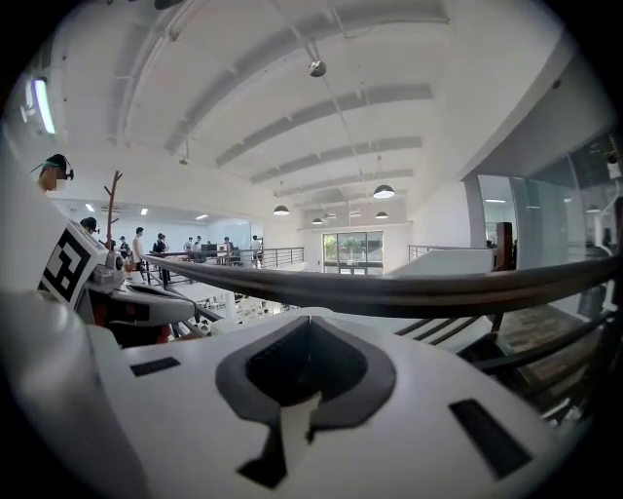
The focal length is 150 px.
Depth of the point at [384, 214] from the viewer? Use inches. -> Approximately 215.3 in.
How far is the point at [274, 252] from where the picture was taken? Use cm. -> It's 565.0 cm away.
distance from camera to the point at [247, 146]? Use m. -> 3.182 m.
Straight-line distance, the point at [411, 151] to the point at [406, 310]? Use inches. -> About 184.4 in.
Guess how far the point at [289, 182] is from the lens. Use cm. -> Approximately 531.7 cm.
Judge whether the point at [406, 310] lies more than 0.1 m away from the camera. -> Yes.
